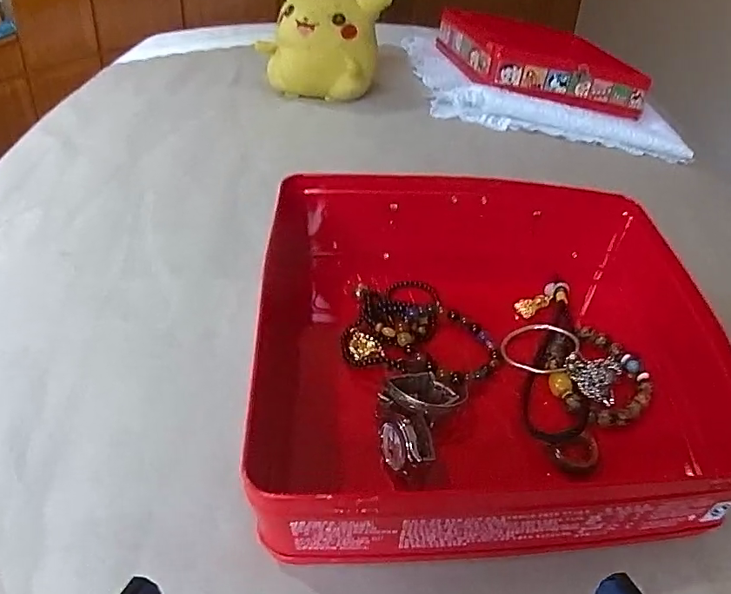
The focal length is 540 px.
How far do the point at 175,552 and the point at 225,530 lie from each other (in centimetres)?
2.7

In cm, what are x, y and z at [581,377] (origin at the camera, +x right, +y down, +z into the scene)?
(12.8, 4.4, 29.6)

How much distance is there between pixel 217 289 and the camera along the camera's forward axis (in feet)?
1.164

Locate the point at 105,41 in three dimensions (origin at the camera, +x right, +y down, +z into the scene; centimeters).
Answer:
(-101.9, -109.9, 180.5)

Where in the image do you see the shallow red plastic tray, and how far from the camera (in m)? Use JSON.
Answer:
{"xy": [509, 531], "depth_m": 0.202}

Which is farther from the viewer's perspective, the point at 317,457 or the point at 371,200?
the point at 371,200

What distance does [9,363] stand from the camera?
305mm

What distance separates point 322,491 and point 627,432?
0.592 feet

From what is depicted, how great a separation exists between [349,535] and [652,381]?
0.750 ft

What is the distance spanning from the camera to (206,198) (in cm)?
44.5

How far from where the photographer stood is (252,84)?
2.199 feet

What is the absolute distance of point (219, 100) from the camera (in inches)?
24.66

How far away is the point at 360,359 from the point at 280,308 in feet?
0.183

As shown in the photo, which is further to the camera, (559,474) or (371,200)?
(371,200)

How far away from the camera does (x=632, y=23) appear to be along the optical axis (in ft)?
5.789

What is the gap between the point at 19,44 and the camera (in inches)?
67.91

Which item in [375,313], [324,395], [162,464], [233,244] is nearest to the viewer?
[162,464]

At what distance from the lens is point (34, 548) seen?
8.37 inches
